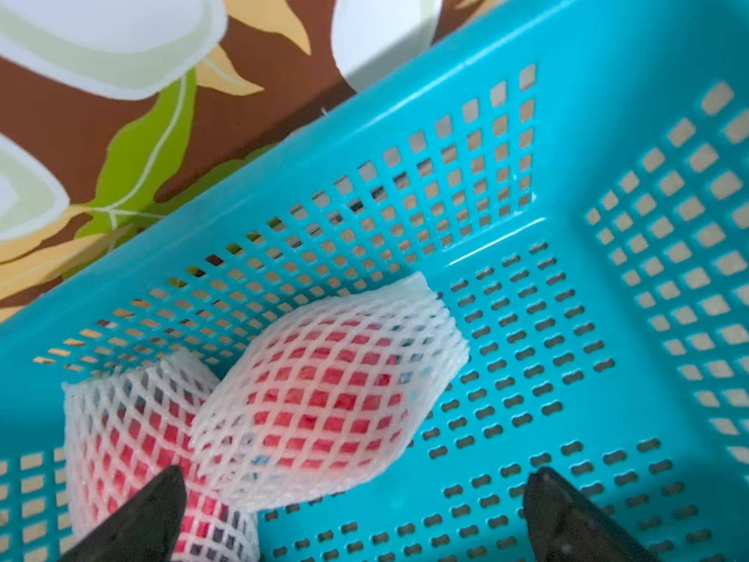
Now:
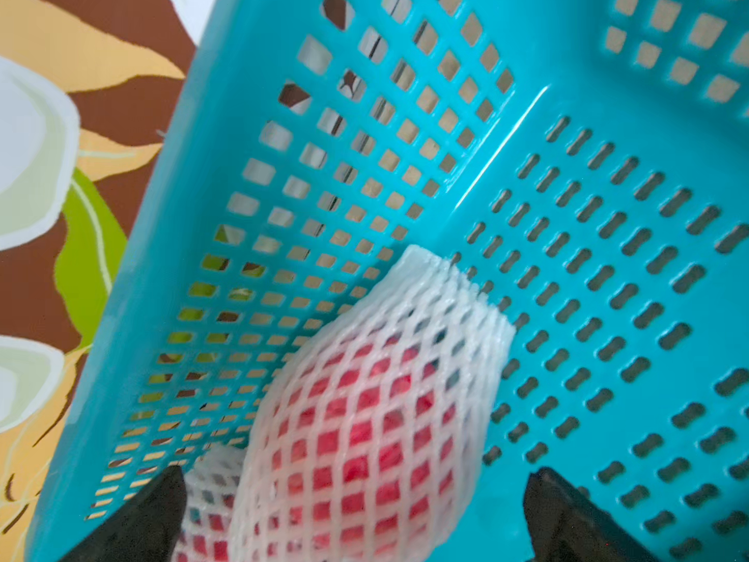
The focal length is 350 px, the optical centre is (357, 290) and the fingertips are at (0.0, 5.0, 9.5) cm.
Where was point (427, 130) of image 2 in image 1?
[468, 203]
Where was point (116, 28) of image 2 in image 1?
out of view
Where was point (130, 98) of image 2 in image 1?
[264, 44]
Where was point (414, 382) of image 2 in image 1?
[402, 362]
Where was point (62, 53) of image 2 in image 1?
out of view
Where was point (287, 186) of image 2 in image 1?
[373, 191]
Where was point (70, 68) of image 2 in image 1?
[241, 1]
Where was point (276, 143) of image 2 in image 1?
[389, 162]
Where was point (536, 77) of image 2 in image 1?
[541, 209]
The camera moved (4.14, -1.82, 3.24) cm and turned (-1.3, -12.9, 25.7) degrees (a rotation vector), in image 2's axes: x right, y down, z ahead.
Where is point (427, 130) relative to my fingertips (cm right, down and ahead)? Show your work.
Match in image 1: (468, 203)
Lens distortion: small
With the camera's turn undone = (468, 203) rotated by (1.3, 12.9, -25.7) degrees = (503, 125)
Shift in x = 503 − 427 = 76 px
Pixels from centre = 503 − 357 = 146 px
Depth = (focal length × move right − pixels from centre × move ahead) / shift = (350 × 4.14 − 146 × 3.24) / 76 = (1449 − 473.04) / 76 = 975.96 / 76 = 12.8 cm
Right of the camera ≈ 2.6 cm
Down from the camera ≈ -5.5 cm
From the fingertips = (right, down, depth) − fingertips = (2.6, -5.5, 12.8) − (0.0, 5.0, 9.5) = (2.6, -10.5, 3.3) cm
Would the fingertips close on that exact spot? no
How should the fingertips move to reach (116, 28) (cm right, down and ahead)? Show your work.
Match in image 1: out of view, so can't triangulate
Depth by eye ≈ 12.5 cm
Right of the camera ≈ -8.6 cm
Down from the camera ≈ -8.8 cm
From the fingertips = (right, down, depth) − fingertips = (-8.6, -8.8, 12.5) − (0.0, 5.0, 9.5) = (-8.6, -13.8, 3.0) cm
Would the fingertips close on that exact spot? no
